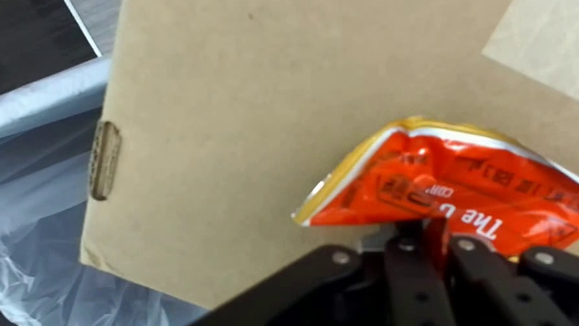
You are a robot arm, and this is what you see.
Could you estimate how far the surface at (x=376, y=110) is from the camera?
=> 6.7 in
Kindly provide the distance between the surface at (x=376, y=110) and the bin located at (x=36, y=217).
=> 24.0 in
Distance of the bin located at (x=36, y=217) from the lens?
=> 25.6 in
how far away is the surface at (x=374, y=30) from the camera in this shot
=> 6.2 in
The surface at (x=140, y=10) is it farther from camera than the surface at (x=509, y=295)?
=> yes
